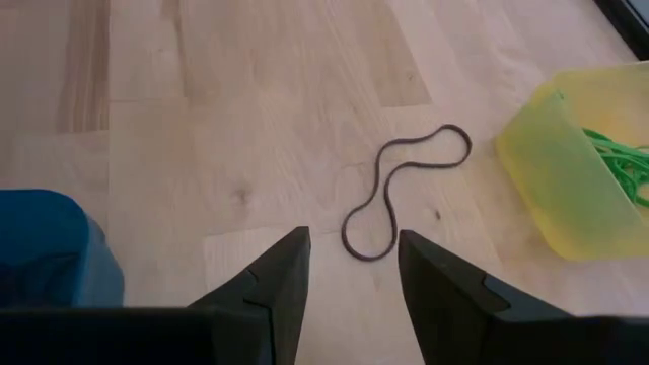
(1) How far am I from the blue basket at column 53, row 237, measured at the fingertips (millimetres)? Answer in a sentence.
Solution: The blue basket at column 53, row 237 sits 137 millimetres from the gripper's fingertips.
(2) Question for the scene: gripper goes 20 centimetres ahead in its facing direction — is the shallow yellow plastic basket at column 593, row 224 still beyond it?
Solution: no
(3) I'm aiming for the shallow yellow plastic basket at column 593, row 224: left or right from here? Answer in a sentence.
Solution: The side of the gripper that the shallow yellow plastic basket at column 593, row 224 is on is the right.
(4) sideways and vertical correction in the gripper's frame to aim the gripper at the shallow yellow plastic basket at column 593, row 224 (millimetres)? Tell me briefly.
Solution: It's 154 millimetres to the right and 38 millimetres down.
